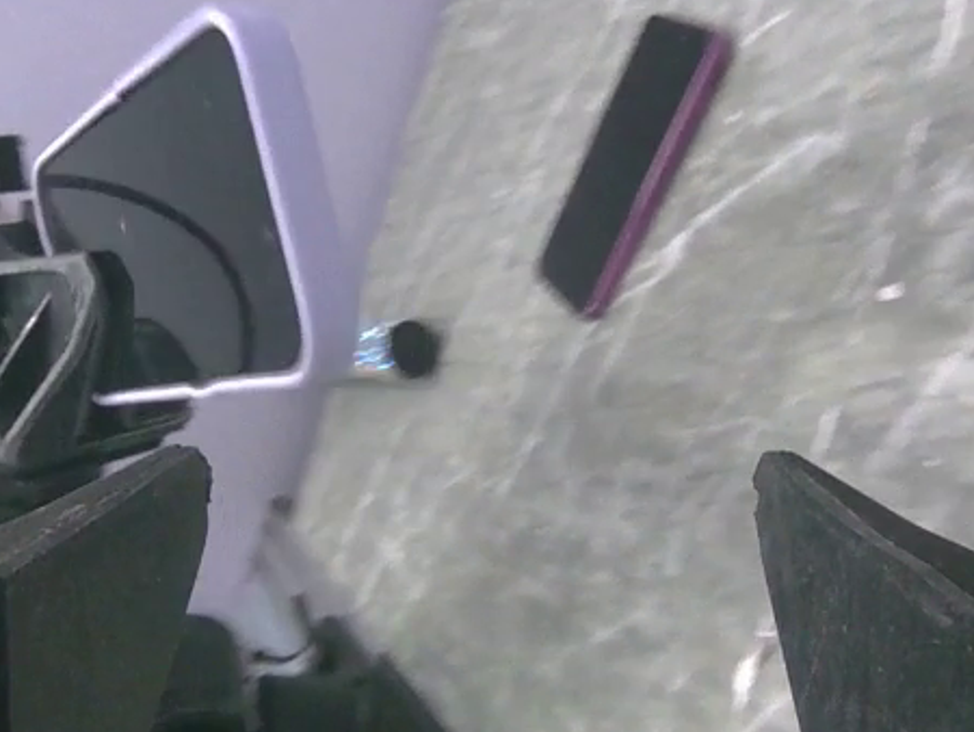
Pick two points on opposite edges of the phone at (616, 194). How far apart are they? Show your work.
Physical size ≈ 14.3 cm
Opposite edges: (566, 302), (695, 25)
Size in the image = √((695 - 566)² + (302 - 25)²) = 306 px
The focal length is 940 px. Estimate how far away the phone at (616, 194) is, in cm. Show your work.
Depth = focal length · physical size / size in the image = 940 · 14.3 / 306 = 43.9 cm
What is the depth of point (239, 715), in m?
0.464
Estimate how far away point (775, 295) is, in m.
0.358
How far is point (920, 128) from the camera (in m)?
0.318
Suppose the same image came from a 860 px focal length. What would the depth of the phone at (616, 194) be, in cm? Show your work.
Depth = focal length · physical size / size in the image = 860 · 14.3 / 306 = 40.2 cm
